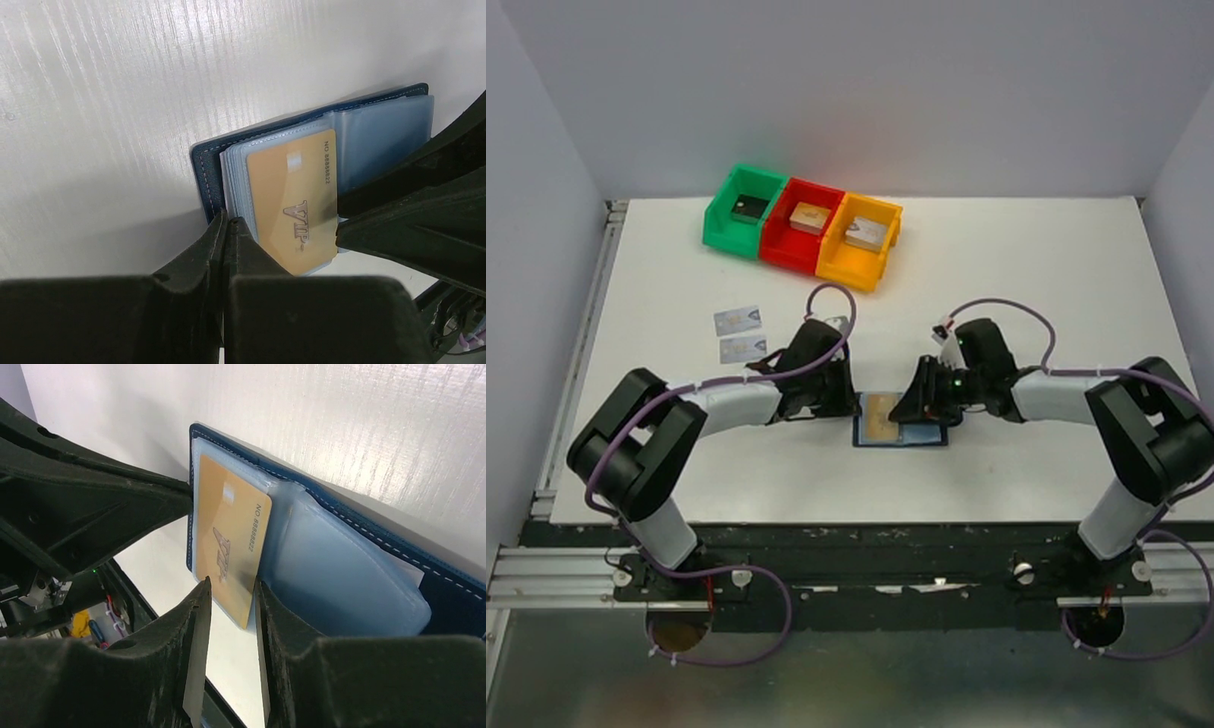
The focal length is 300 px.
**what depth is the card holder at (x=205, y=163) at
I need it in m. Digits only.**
0.138

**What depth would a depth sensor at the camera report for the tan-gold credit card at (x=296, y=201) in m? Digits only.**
0.161

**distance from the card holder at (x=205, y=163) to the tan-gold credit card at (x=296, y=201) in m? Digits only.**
0.055

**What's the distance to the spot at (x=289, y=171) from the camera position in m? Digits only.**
0.153

